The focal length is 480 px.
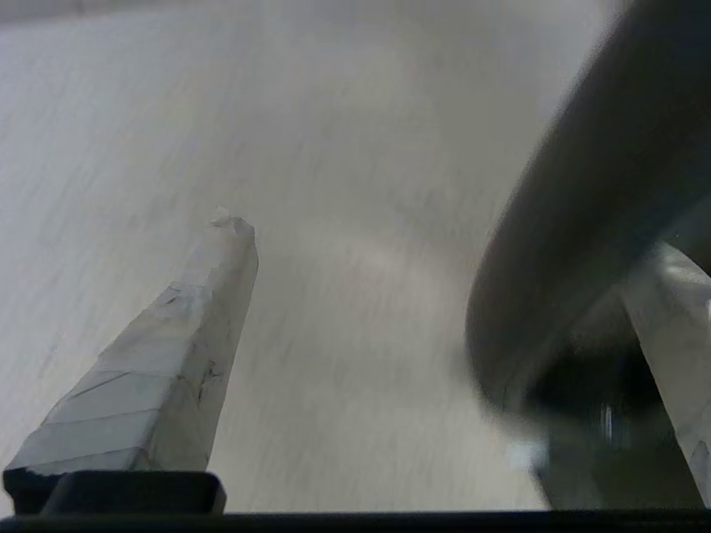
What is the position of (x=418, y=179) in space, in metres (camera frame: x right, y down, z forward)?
(0.034, -0.046, 0.253)

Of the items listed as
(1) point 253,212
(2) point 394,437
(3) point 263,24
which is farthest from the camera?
(3) point 263,24

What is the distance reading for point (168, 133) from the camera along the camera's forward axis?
10.21 inches

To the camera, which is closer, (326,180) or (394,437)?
(394,437)

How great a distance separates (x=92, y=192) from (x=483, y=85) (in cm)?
23.2

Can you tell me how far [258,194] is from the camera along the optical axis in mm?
241

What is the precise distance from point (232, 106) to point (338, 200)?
0.089 meters

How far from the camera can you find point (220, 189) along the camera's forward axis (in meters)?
0.241

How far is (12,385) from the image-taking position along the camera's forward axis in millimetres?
183

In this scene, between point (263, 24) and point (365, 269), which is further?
point (263, 24)

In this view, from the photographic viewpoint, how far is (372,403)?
0.612 feet

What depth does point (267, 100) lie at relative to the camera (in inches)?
11.00

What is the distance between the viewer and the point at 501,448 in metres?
0.184

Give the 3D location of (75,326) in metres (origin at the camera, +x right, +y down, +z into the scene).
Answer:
(-0.110, 0.024, 0.197)

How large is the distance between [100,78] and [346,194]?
159 mm

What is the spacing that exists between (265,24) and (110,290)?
0.209 meters

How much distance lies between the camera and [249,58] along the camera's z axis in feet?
0.981
